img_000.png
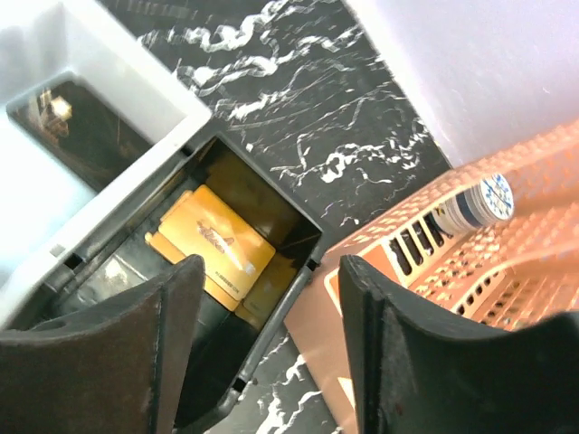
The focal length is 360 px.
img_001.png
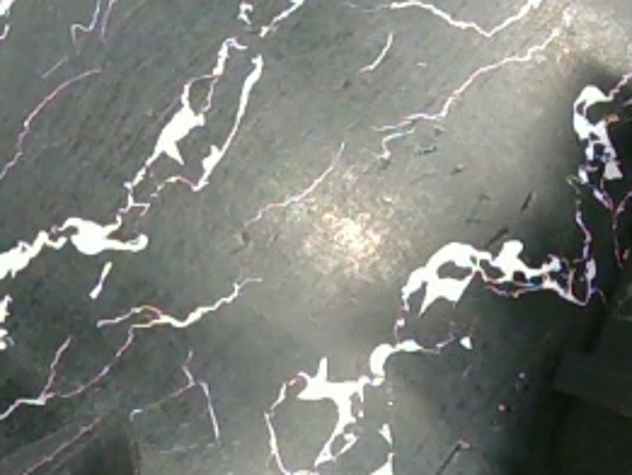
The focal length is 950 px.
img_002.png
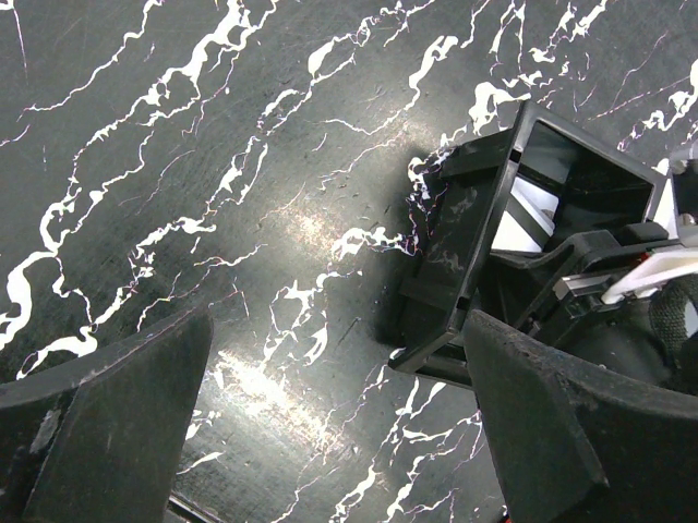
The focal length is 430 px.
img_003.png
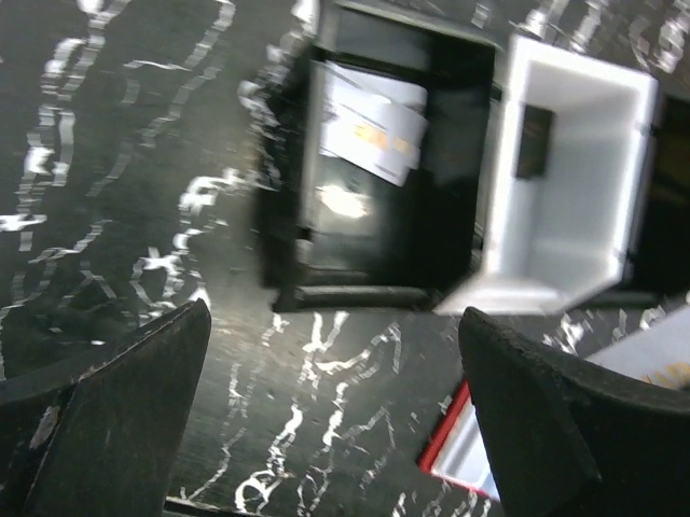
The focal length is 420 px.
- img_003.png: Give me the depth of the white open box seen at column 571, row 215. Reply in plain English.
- The distance from the camera to the white open box seen at column 571, row 215 is 33.0 cm.
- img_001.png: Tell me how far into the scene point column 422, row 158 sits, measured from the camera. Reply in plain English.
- Point column 422, row 158 appears at a camera distance of 29.7 cm.
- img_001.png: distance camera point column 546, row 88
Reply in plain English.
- Point column 546, row 88 lies at roughly 30.4 cm from the camera.
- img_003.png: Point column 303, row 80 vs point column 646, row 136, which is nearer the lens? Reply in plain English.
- Out of point column 303, row 80 and point column 646, row 136, closest to the camera is point column 303, row 80.
